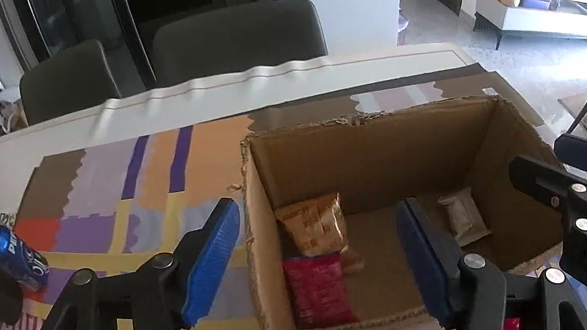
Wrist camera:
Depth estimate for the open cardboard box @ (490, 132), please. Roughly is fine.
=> 26cm
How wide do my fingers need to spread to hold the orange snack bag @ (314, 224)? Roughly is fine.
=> 5cm
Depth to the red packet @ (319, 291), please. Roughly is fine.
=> 24cm
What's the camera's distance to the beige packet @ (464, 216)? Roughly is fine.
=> 27cm
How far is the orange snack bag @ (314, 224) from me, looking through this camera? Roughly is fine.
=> 26cm
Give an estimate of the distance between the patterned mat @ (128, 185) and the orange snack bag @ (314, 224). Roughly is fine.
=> 31cm
